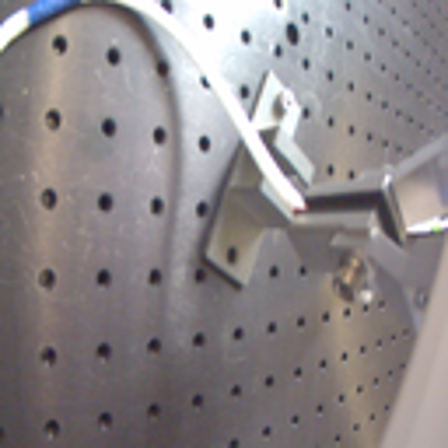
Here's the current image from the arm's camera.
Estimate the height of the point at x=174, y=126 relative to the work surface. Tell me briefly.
It's 0.0 centimetres up.
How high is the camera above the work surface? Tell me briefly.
The camera is at 15.5 centimetres.
